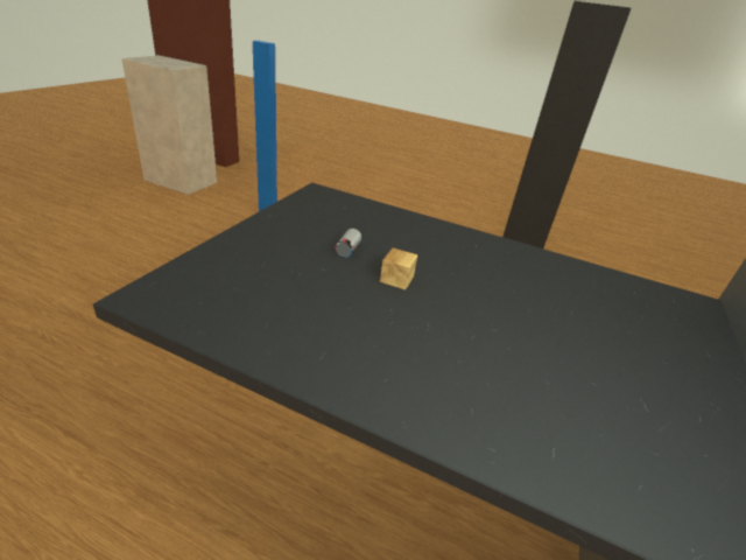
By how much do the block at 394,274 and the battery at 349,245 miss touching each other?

8 cm

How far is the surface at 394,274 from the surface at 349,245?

11 cm

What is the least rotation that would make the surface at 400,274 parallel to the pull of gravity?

0°

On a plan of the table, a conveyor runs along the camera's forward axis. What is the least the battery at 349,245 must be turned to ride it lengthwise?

12°

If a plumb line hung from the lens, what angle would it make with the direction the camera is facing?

57°

